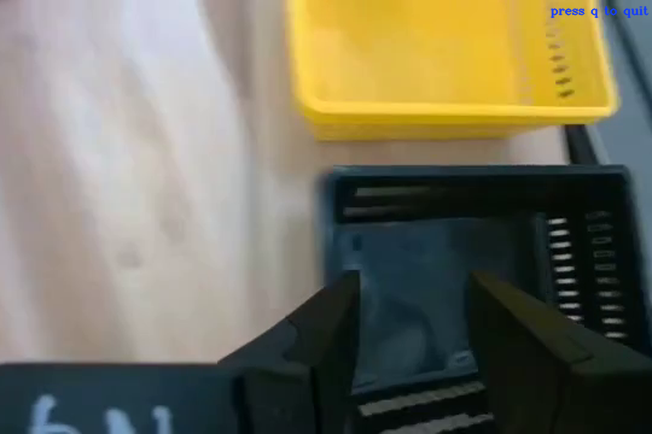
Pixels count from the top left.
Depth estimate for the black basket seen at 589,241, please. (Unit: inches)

about 9.0 inches

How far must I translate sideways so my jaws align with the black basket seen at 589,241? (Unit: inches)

right by 4.6 inches

